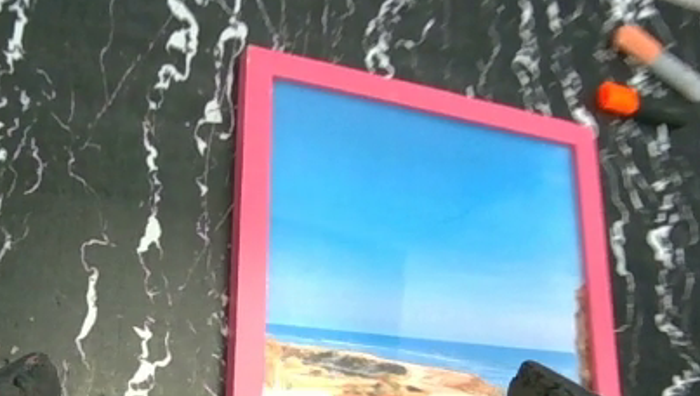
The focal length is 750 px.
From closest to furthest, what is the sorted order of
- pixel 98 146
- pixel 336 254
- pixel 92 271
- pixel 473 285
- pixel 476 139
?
pixel 92 271 < pixel 98 146 < pixel 336 254 < pixel 473 285 < pixel 476 139

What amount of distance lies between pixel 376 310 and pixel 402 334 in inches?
1.07

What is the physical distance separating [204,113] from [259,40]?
0.09 meters

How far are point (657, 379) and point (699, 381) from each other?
0.05 metres

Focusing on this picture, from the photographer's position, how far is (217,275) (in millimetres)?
526

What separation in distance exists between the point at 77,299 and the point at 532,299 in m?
0.36

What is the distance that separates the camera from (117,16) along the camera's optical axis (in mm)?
561

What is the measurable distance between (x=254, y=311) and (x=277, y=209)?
81mm

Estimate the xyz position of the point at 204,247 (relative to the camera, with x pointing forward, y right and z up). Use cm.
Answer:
(52.8, -10.4, -3.5)

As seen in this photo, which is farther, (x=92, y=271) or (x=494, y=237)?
(x=494, y=237)

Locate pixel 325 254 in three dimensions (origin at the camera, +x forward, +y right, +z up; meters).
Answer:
(0.556, -0.019, -0.043)

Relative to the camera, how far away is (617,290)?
688mm

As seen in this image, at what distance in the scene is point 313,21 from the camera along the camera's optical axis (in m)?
0.64

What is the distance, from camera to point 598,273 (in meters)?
0.66

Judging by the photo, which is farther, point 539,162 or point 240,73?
point 539,162

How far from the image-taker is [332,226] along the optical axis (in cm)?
56.7

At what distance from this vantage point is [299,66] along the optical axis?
1.966 feet

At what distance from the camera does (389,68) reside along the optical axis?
659 mm

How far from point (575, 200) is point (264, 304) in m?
0.32

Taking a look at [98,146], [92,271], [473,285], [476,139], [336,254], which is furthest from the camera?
[476,139]

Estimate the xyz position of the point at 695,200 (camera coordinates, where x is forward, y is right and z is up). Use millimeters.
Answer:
(775, 342, -5)

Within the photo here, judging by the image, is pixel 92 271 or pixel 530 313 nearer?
pixel 92 271

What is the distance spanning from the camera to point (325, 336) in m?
0.53
